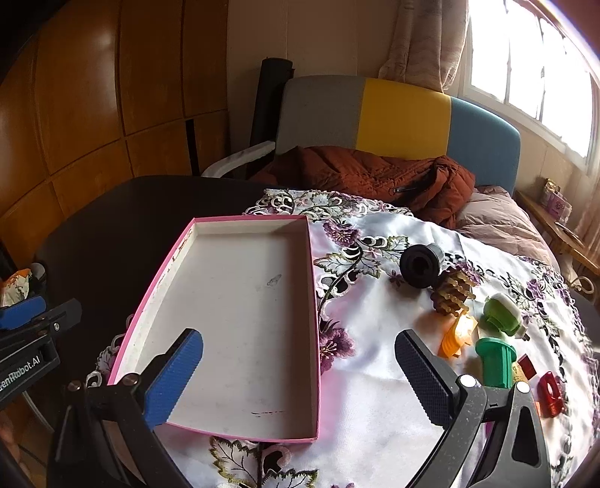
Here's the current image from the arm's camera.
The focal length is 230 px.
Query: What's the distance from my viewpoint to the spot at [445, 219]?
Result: Around 55.6 centimeters.
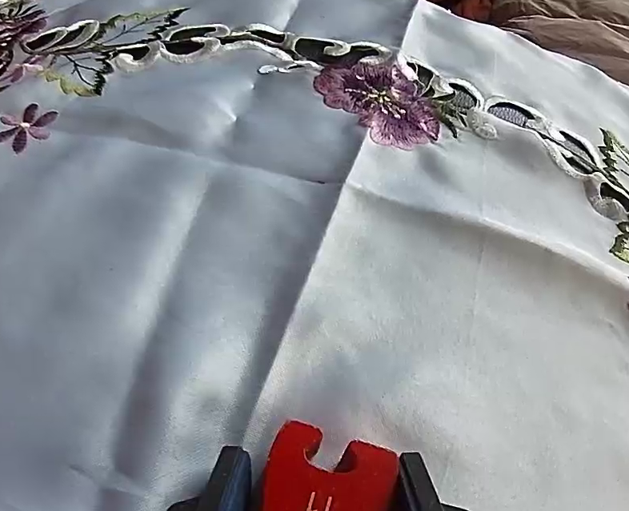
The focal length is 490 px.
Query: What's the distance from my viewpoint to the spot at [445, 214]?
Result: Around 17.3 centimeters.
